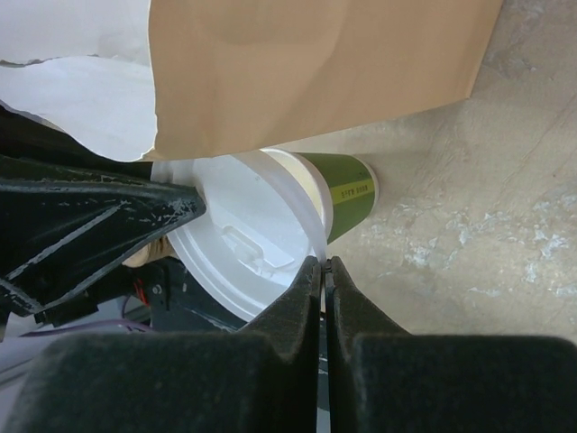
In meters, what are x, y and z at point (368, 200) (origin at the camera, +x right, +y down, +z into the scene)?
(0.066, -0.013, 0.319)

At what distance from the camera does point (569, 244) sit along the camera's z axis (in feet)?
0.85

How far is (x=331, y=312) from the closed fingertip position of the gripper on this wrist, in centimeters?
5.6

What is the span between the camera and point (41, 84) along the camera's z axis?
0.14 m

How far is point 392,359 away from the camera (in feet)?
0.10

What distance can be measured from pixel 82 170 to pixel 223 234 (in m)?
0.06

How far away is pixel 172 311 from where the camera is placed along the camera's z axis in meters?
0.59

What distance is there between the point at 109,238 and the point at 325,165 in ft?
0.52

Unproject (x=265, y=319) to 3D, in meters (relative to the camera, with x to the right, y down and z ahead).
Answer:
(-0.005, 0.023, 0.087)

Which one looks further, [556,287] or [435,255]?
[435,255]

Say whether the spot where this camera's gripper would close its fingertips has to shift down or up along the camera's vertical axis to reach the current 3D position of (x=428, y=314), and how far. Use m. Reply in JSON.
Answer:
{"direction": "down", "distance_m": 0.070}

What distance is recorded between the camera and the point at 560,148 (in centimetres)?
25.2

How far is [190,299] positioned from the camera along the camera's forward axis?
1.821 ft

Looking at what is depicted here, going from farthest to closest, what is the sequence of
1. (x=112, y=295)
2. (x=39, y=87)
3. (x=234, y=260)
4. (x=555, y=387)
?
1. (x=112, y=295)
2. (x=234, y=260)
3. (x=39, y=87)
4. (x=555, y=387)

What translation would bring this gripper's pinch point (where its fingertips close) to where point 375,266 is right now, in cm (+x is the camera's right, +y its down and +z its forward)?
(6.9, 3.0, 21.5)

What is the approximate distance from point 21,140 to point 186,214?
66 millimetres

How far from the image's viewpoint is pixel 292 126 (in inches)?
5.08

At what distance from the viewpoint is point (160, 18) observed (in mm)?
82

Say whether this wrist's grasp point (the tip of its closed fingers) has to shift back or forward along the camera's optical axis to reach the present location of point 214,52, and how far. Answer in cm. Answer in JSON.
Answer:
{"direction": "back", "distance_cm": 5.7}

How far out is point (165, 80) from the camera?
85 millimetres

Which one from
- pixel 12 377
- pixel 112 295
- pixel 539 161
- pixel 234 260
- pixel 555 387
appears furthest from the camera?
pixel 12 377

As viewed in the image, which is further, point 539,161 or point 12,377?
point 12,377

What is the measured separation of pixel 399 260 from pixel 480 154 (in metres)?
0.12

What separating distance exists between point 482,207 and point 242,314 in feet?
0.70

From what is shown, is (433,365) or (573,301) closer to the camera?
(433,365)

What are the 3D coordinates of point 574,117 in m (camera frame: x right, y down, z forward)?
(0.192, -0.066, 0.244)

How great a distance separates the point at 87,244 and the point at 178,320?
43.7 cm
